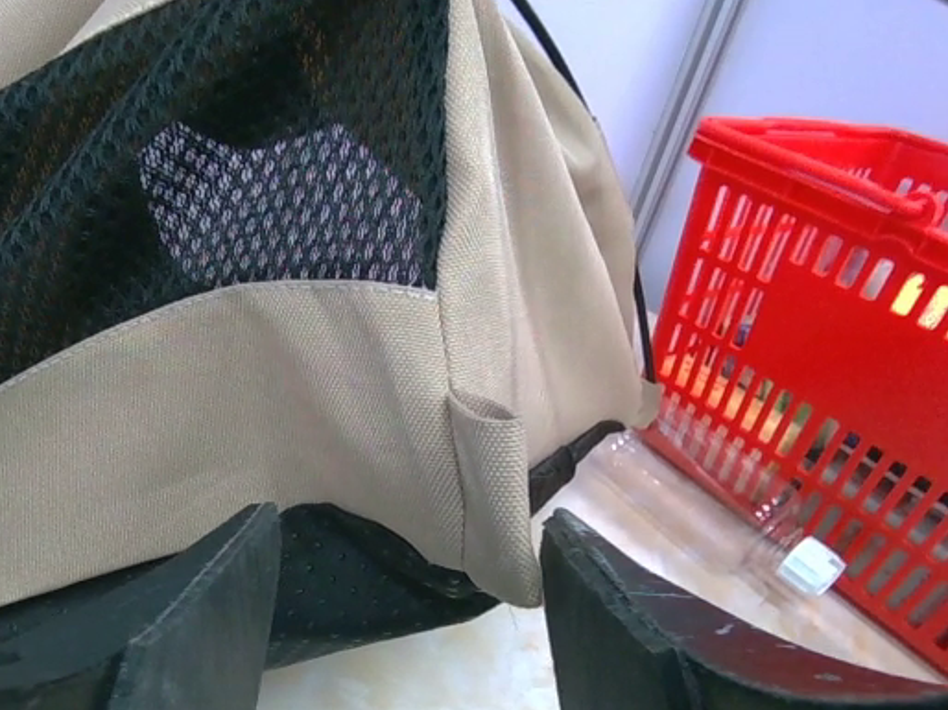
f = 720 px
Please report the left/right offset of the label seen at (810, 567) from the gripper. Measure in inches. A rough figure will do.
For the label seen at (810, 567): 10 in to the right.
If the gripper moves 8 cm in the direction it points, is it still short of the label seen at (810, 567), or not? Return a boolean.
True
